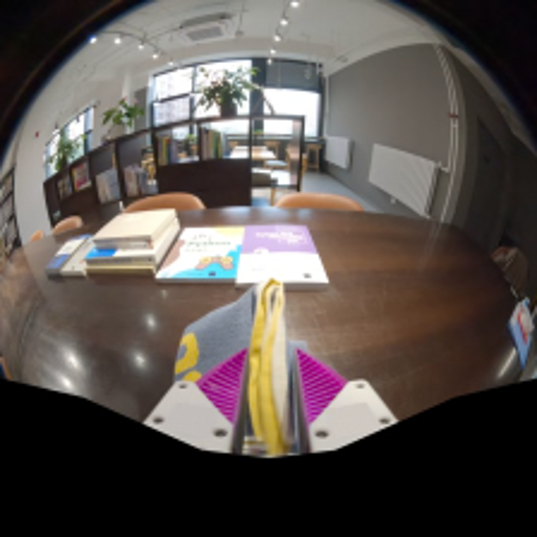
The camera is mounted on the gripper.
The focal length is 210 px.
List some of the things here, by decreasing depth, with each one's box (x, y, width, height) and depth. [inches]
white radiator: [326, 137, 26, 33], 156.3 in
white radiator: [369, 144, 70, 72], 79.7 in
dark wooden bookshelf: [43, 115, 261, 110], 55.6 in
orange chair: [276, 192, 88, 19], 32.9 in
orange chair: [125, 192, 81, 21], 32.0 in
purple white book: [235, 225, 93, 65], 19.3 in
blue yellow white book: [156, 228, 89, 55], 19.1 in
thick cream book: [93, 209, 84, 40], 17.3 in
blue yellow white book: [86, 218, 94, 48], 16.3 in

